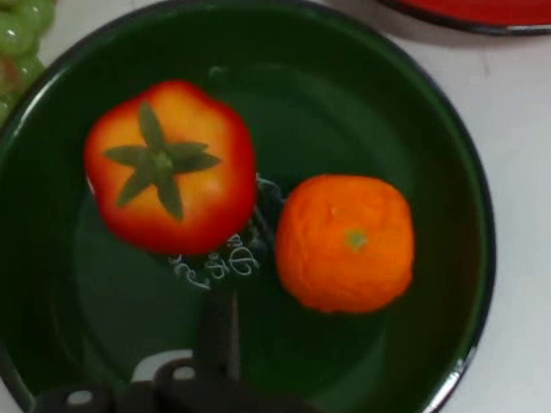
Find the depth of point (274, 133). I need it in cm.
37.6

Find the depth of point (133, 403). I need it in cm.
13.2

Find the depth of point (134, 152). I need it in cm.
31.4

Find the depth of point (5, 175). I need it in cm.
34.6

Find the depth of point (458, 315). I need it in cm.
33.2

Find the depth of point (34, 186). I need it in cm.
35.7

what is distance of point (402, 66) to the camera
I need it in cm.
35.2

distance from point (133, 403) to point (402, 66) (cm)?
25.2

